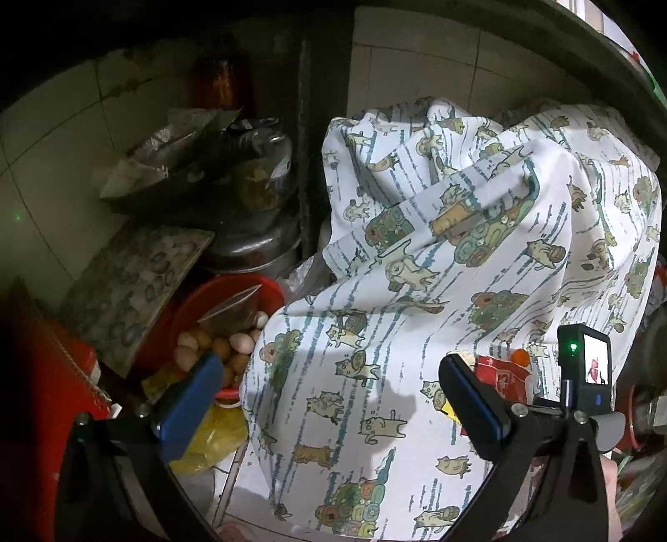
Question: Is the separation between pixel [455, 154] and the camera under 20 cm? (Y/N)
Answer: N

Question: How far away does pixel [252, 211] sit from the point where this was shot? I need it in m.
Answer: 0.372 m

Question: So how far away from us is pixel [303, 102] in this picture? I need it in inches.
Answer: 12.4 in

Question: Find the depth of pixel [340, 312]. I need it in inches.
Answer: 11.1 in

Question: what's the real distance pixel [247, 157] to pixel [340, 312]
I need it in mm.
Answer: 237 mm

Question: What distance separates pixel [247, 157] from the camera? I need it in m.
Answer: 0.304 m

